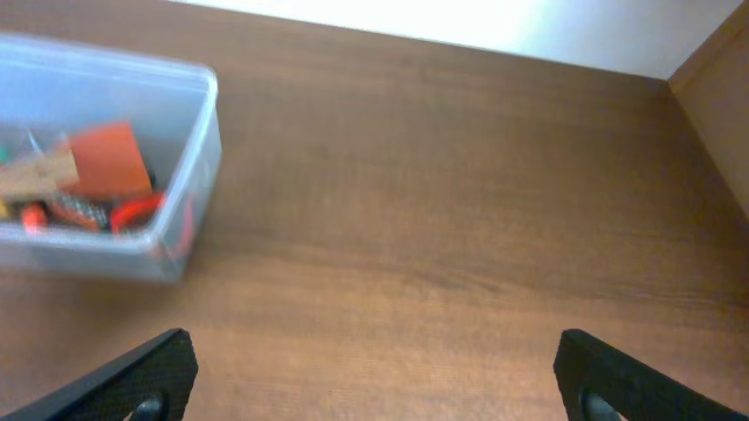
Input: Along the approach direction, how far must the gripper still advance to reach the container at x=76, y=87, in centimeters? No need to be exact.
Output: Close to 31 cm.
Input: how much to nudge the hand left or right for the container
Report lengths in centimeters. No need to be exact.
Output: Something like 29 cm to the left.
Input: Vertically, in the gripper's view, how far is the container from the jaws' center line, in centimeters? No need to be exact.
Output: Moving 3 cm up aligns it.
